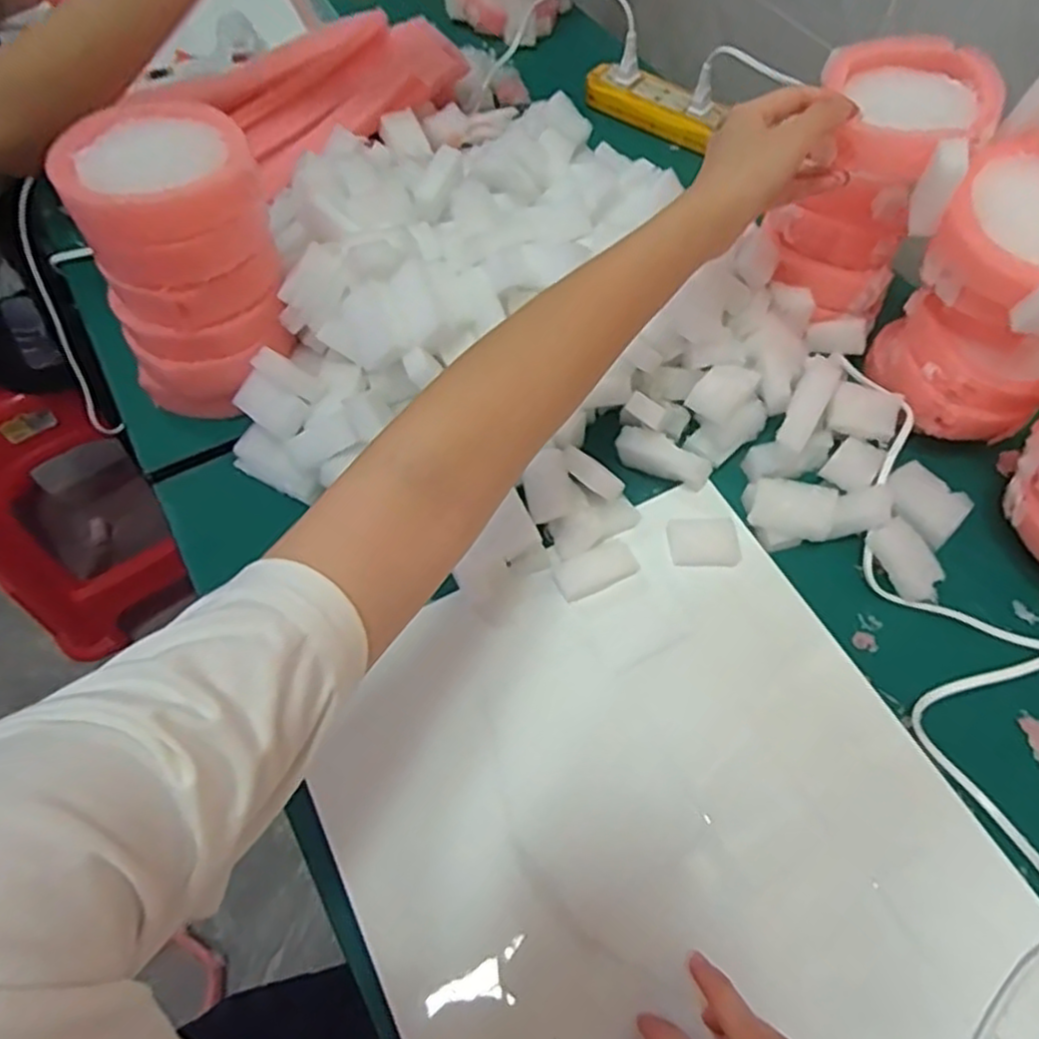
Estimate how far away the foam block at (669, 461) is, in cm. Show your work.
Endpoints: (615, 440), (711, 471)
True span: about 6.7 cm
Span in pixels = sqrt((711 - 615)^2 + (471 - 440)^2) = 101 px
Focal length: about 720 px
Depth = focal length * true span / span in pixels = 720 * 6.7 / 101 = 47.8 cm
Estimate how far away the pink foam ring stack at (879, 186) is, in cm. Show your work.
Endpoints: (983, 54), (814, 319)
True span: about 21.3 cm
Span in pixels = sqrt((983 - 814)^2 + (319 - 54)^2) = 314 px
Depth = focal length * true span / span in pixels = 720 * 21.3 / 314 = 48.8 cm
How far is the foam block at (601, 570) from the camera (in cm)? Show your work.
Endpoints: (558, 587), (632, 553)
True span: about 5.0 cm
Span in pixels = sqrt((632 - 558)^2 + (587 - 553)^2) = 81 px
Depth = focal length * true span / span in pixels = 720 * 5.0 / 81 = 44.4 cm
